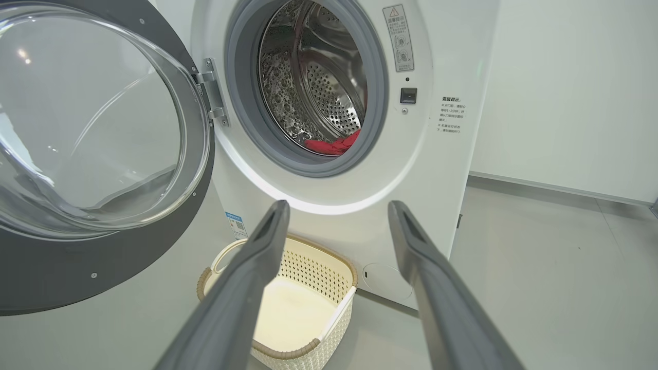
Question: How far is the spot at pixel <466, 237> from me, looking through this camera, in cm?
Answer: 72.3 centimeters.

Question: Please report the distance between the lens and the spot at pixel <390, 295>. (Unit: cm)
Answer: 54.3 centimeters.

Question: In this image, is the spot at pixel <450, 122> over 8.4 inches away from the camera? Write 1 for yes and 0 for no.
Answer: 1

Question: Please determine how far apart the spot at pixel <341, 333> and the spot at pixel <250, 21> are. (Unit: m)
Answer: 0.569 meters.

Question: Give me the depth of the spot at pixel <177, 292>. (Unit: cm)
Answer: 63.9 centimeters.

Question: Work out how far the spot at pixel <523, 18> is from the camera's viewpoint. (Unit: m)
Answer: 0.615 meters.

